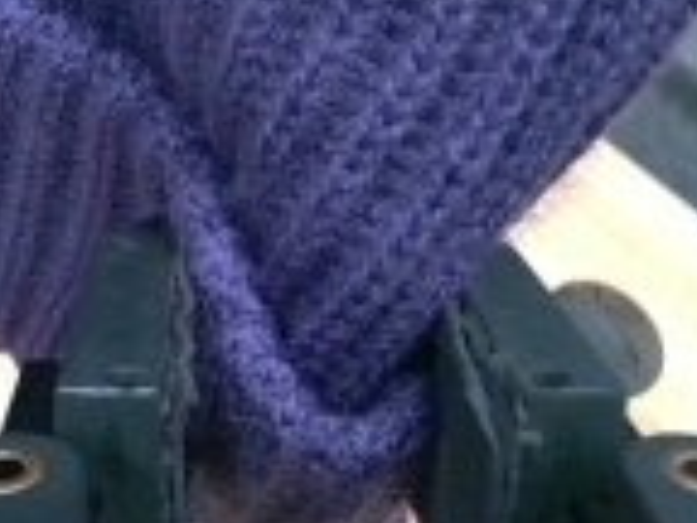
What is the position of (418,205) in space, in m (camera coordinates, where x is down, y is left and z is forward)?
(-0.004, -0.005, 0.074)

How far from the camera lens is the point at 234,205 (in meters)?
0.082

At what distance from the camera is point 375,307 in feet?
0.259

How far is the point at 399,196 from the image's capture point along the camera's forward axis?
7.4 cm

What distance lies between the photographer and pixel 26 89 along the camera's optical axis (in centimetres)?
9.0

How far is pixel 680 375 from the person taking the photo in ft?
1.336

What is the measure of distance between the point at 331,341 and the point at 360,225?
0.010 meters

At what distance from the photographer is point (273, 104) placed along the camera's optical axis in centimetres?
7.5

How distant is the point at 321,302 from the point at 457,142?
1.6 centimetres

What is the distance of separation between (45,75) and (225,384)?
0.031 meters

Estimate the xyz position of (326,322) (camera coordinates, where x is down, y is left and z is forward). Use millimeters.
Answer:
(5, 2, 80)

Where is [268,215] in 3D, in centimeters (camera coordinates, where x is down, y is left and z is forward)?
(-0.3, 0.6, 7.9)

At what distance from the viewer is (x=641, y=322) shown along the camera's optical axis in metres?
0.415

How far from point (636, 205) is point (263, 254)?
0.386 metres

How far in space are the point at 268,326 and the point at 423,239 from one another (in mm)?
15

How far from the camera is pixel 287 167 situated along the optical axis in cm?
7.6

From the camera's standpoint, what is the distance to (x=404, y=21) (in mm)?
69
